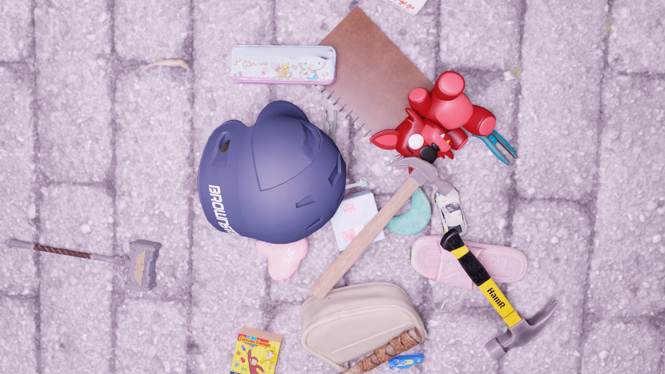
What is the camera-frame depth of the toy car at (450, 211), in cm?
96.0
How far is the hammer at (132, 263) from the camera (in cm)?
99.1
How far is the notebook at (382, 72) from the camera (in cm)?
94.8
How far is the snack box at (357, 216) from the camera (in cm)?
94.5
